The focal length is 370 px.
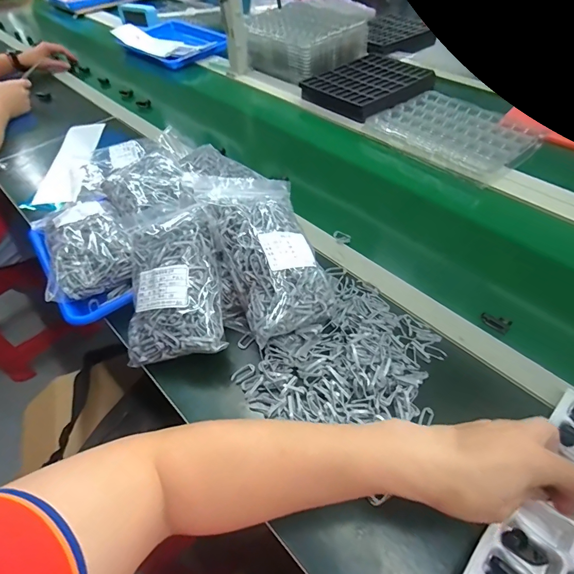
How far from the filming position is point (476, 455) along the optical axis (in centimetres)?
27.4

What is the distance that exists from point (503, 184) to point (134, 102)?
0.90 m

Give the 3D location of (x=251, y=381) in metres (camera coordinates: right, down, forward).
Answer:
(-0.042, 0.113, 0.435)

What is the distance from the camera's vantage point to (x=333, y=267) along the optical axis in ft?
1.79

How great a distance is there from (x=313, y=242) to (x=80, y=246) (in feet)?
1.08

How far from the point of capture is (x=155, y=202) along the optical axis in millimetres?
541

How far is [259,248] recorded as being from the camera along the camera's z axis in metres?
0.42

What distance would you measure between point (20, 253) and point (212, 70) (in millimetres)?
747

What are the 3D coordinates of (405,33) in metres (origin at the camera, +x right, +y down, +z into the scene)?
(0.361, -0.769, 1.109)

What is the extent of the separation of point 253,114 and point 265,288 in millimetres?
903

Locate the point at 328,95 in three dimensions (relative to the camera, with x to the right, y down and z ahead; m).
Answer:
(0.098, -0.452, 0.860)

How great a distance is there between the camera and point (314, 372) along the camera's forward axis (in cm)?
43.1

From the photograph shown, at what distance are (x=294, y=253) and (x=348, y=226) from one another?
0.79 meters

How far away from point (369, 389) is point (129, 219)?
0.41m

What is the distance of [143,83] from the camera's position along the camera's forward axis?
122.1 cm

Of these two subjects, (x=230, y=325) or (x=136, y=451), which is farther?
(x=230, y=325)

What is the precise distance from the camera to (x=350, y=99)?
83.1cm

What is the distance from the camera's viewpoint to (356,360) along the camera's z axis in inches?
16.56

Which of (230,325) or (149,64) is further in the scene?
(149,64)

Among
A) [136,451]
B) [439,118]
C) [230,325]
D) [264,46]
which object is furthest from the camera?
[264,46]

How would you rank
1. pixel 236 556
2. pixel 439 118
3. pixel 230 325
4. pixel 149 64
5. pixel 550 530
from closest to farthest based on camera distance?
1. pixel 550 530
2. pixel 230 325
3. pixel 236 556
4. pixel 439 118
5. pixel 149 64

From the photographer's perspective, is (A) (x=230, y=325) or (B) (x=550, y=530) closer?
(B) (x=550, y=530)

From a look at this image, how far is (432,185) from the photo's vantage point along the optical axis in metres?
0.74
